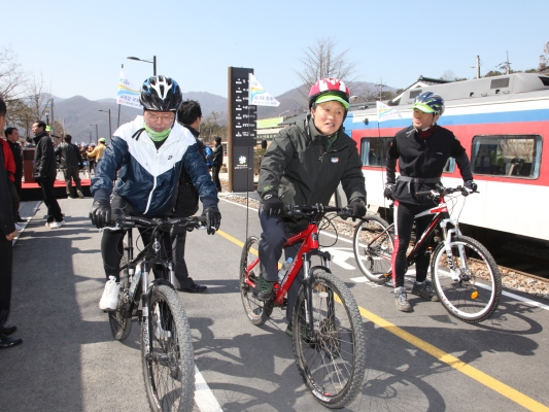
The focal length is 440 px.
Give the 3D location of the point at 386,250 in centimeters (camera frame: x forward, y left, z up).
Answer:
(586, -150, -60)

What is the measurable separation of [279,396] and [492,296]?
7.98 feet

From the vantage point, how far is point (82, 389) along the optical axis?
319 centimetres

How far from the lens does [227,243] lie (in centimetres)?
806

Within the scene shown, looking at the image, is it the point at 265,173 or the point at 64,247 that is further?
the point at 64,247

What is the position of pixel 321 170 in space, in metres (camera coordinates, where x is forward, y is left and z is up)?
(3.57, -0.39, 0.29)

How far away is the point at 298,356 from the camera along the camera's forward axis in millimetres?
3243

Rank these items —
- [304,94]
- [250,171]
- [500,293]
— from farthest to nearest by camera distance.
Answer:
1. [304,94]
2. [250,171]
3. [500,293]

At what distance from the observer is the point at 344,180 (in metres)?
3.70

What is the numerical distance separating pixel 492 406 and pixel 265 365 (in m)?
1.70

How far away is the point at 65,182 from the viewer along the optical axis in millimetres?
14506

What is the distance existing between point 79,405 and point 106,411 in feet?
0.71

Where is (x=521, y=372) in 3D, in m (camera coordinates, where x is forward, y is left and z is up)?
(3.62, -2.02, -1.36)

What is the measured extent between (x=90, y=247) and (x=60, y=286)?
210 centimetres

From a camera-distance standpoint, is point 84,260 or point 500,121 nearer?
point 84,260

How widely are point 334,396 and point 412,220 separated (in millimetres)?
2582

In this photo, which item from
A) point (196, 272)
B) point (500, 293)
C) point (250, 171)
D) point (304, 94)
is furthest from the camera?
point (304, 94)

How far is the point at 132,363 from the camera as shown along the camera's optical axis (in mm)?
3607

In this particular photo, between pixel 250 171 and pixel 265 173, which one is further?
pixel 250 171

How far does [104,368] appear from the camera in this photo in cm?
350

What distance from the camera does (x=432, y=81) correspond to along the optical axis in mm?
16448

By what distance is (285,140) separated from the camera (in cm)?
346

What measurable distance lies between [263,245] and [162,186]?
0.94 m
